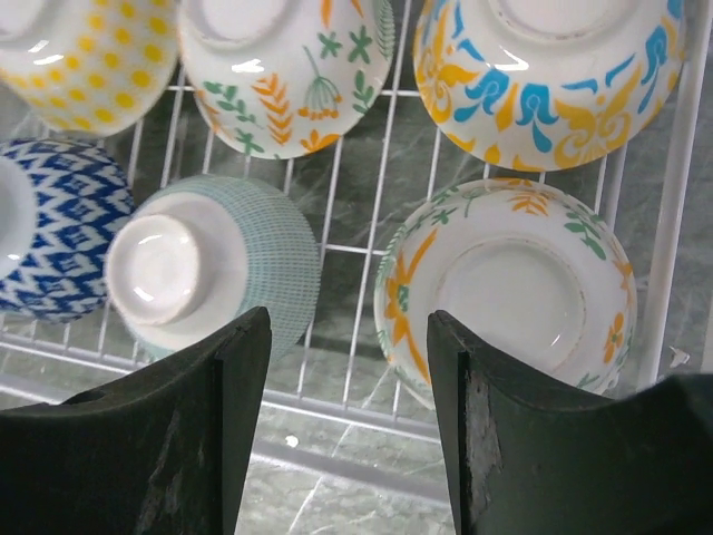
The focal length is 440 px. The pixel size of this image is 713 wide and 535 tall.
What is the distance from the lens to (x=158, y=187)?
0.317 metres

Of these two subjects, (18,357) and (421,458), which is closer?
(421,458)

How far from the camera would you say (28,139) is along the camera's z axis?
24.7cm

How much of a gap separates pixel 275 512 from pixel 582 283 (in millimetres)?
235

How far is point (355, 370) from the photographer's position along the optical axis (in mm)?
274

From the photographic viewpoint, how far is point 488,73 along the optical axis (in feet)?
0.575

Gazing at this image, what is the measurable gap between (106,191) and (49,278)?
0.185ft

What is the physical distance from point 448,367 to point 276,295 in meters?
0.116

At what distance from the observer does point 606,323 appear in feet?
0.596

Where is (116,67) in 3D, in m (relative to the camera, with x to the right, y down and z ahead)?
(-0.142, -0.112, 0.247)

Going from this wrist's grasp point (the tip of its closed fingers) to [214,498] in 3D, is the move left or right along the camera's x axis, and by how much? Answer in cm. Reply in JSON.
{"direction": "left", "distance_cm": 2.9}

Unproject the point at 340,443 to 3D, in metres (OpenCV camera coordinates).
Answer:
(-0.015, 0.112, 0.274)

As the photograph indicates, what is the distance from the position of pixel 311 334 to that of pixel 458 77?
174 mm

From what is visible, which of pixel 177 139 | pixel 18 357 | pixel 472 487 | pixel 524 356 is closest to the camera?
pixel 472 487

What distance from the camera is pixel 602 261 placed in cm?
18.6

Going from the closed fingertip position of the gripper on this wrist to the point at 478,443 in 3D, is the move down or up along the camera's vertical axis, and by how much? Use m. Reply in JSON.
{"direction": "down", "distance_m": 0.017}

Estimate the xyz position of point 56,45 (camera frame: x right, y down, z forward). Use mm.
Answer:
(-164, -117, 230)

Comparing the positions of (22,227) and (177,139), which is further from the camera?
(177,139)

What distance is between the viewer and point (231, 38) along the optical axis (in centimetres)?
19.9

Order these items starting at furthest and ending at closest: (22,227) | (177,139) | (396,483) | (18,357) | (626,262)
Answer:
1. (18,357)
2. (177,139)
3. (396,483)
4. (22,227)
5. (626,262)

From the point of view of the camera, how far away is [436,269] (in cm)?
17.9

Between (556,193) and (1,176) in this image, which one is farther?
(1,176)

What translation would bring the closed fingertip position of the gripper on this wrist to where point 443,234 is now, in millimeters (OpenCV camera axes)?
(37, -29, 37)

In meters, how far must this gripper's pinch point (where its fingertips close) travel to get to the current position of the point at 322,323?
0.135

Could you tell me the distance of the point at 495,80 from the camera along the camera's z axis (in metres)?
0.176

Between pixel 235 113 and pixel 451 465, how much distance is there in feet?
0.610

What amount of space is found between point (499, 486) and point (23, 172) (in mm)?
274
